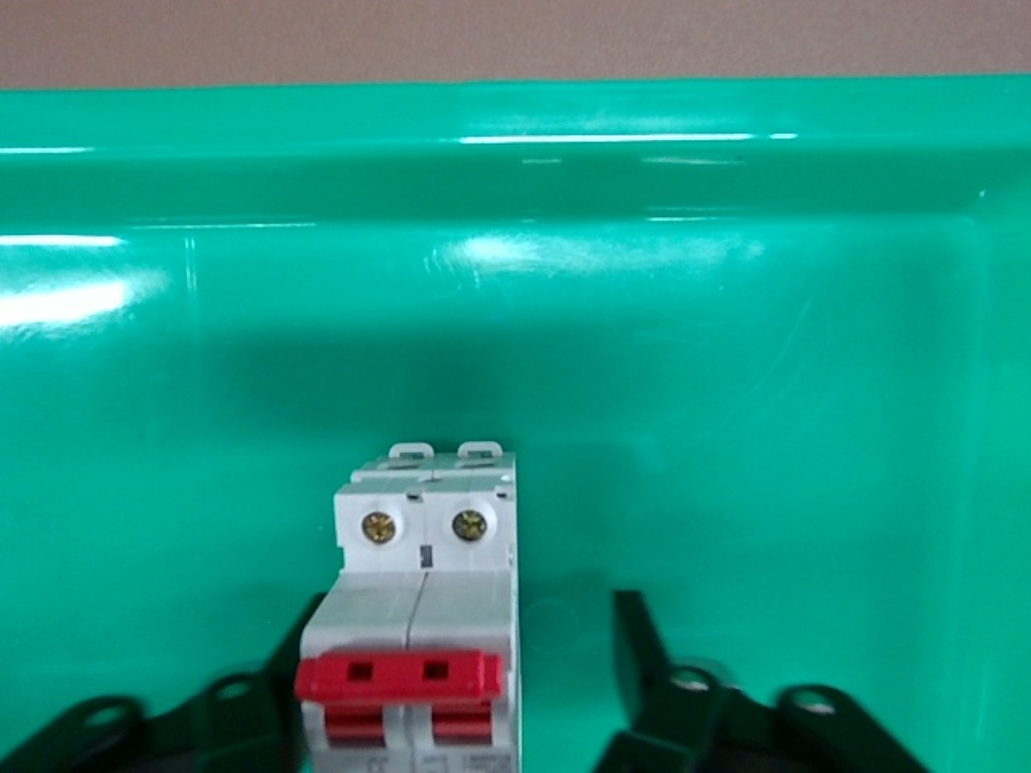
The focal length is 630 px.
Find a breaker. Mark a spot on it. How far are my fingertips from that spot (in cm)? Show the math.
Where the fingertips would meet: pixel (478, 615), depth ≈ 16.4 cm
Breaker: pixel (422, 580), depth ≈ 12.3 cm
Ahead = object depth − fingertip depth = 12.3 − 16.4 = -4.1 cm
Right of the fingertips ≈ -0.8 cm
Down from the fingertips ≈ -2.2 cm
Total distance = √(ahead² + right² + down²) = √((-4.1)² + (-0.8)² + (-2.2)²) = 4.7 cm
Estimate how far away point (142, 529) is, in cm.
16.7
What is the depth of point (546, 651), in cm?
17.2
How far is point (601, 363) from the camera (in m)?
0.16
